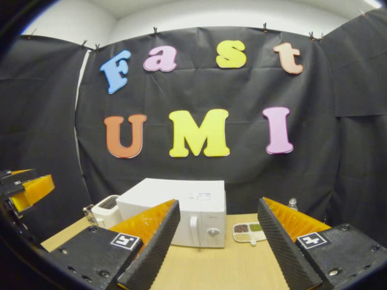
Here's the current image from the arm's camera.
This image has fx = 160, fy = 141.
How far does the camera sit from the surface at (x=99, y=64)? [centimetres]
Its depth is about 89.0 cm.

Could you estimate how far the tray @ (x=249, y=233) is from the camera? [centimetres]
The depth is 57.0 cm.

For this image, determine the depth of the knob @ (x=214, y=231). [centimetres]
I'd say 47.5 cm.

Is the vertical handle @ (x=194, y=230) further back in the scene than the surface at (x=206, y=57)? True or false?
False.

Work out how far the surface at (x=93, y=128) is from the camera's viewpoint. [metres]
Roughly 0.962 m from the viewpoint.

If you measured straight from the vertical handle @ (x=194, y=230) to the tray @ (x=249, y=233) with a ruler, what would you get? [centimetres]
My estimate is 29.9 cm.

